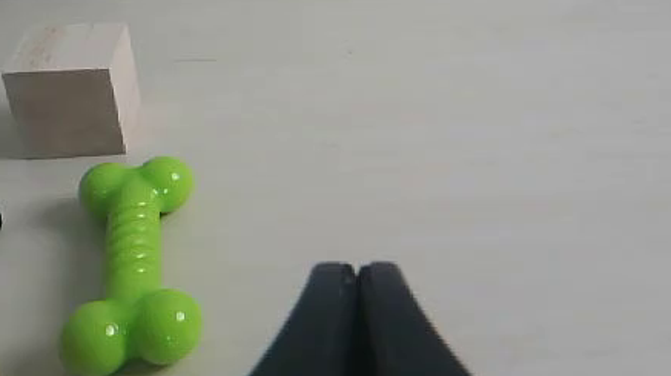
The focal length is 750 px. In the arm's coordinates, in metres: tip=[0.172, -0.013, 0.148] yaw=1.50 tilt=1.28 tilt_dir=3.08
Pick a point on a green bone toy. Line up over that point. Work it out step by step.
Green bone toy: at (145, 321)
Where the gripper would land: below the image
Gap right in the image ~ -0.086 m
Gap up in the image ~ 0.119 m
Image right, in the arm's axes = (cos(yaw), sin(yaw)) = (cos(1.50), sin(1.50)) = (0.071, 0.997)
Image up, in the arm's axes = (-sin(yaw), cos(yaw)) = (-0.997, 0.071)
Move = gap right * image right + gap up * image up = -0.086 * (0.071, 0.997) + 0.119 * (-0.997, 0.071) = (-0.125, -0.077) m
New position = tip + move = (0.172, -0.013) + (-0.125, -0.077) = (0.047, -0.090) m
Distance to move = sqrt((-0.125)**2 + (-0.077)**2) = 0.147 m
Lined up already (within 0.02 m)? 0.147 >= 0.02, so no
